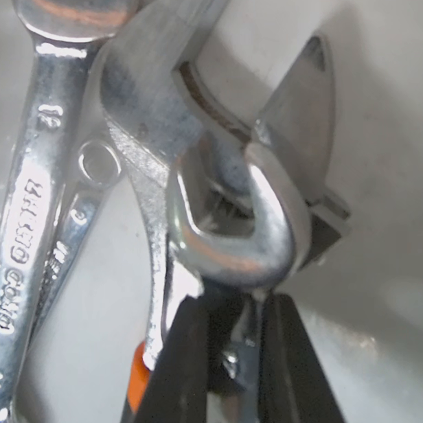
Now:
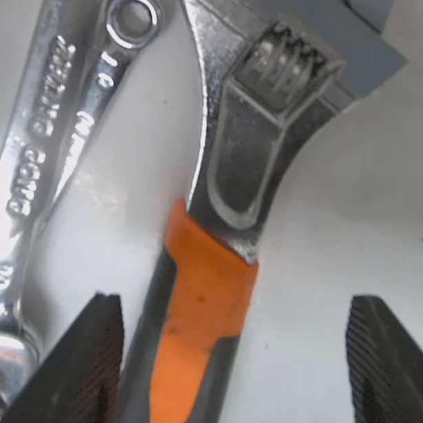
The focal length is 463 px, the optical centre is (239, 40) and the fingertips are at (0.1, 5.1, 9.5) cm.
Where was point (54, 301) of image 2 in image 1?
[49, 404]
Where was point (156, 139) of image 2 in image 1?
[132, 266]
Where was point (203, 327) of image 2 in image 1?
out of view
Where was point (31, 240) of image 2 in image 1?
[20, 351]
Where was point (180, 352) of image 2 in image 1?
out of view
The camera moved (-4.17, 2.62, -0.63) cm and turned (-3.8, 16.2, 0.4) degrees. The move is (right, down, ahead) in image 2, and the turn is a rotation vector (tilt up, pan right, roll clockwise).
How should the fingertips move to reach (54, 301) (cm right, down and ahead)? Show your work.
In image 1: (49, 404)
Lens distortion: small
With the camera's turn undone = (49, 404) rotated by (3.8, -16.2, -0.4) degrees = (-110, 416)
Shift in x = -110 - 54 = -164 px
Pixels from centre = -110 - 239 = -349 px
Depth = (focal length · move right - pixels from centre · move ahead) / shift = (463 · (-4.17) - (-349) · (-0.63)) / (-164) = (-1930.71 - 219.87) / (-164) = -2150.58 / (-164) = 13.1 cm
Right of the camera ≈ -5.2 cm
Down from the camera ≈ 6.9 cm
Offset = (right, down, depth) - fingertips = (-5.2, 6.9, 13.1) - (0.1, 5.1, 9.5) = (-5.3, 1.8, 3.6) cm
If I closed now, would that point be between the fingertips? no
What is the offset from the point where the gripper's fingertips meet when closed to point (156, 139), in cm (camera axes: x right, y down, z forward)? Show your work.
In image 1: (132, 266)
Lens distortion: small
With the camera's turn undone = (132, 266) rotated by (3.8, -16.2, -0.4) degrees = (-12, 253)
Shift in x = -12 - 156 = -168 px
Pixels from centre = -12 - 239 = -251 px
Depth = (focal length · move right - pixels from centre · move ahead) / shift = (463 · (-4.17) - (-251) · (-0.63)) / (-168) = (-1930.71 - 158.13) / (-168) = -2088.84 / (-168) = 12.4 cm
Right of the camera ≈ -2.2 cm
Down from the camera ≈ 2.5 cm
Offset = (right, down, depth) - fingertips = (-2.2, 2.5, 12.4) - (0.1, 5.1, 9.5) = (-2.3, -2.6, 2.9) cm
If I closed now, would that point be between the fingertips? no
